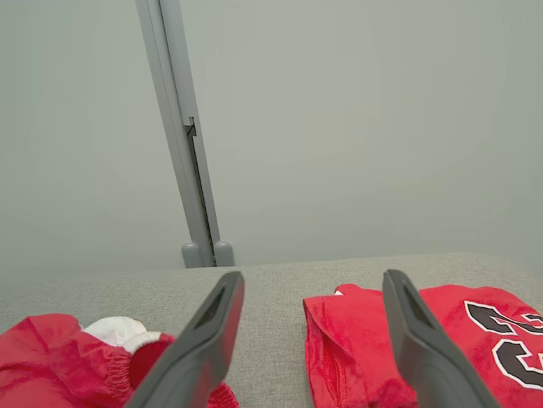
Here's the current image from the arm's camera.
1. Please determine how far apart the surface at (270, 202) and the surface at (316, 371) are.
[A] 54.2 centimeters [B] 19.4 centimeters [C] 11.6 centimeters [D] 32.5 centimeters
A
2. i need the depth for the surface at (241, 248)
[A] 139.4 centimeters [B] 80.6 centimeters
B
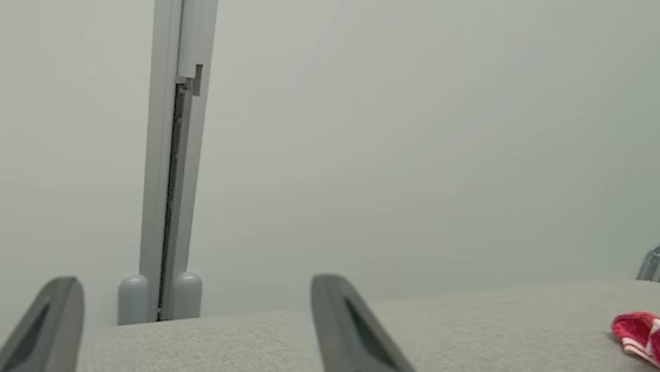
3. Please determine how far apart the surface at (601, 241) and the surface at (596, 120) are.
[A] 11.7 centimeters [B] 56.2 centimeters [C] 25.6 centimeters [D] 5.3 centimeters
C
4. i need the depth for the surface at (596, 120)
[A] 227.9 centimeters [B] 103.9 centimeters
B
